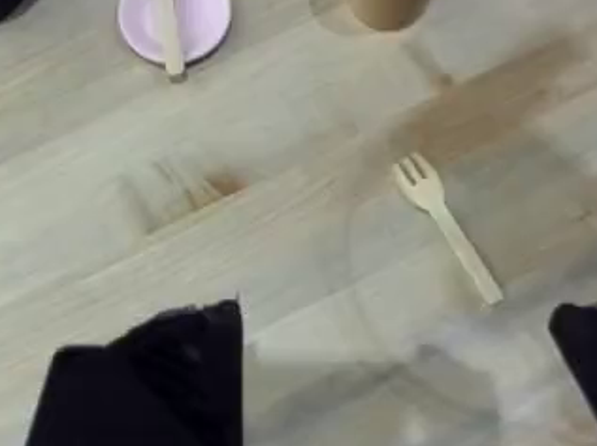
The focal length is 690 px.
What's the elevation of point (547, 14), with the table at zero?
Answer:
roughly 0.0 centimetres
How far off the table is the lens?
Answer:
roughly 44.8 centimetres
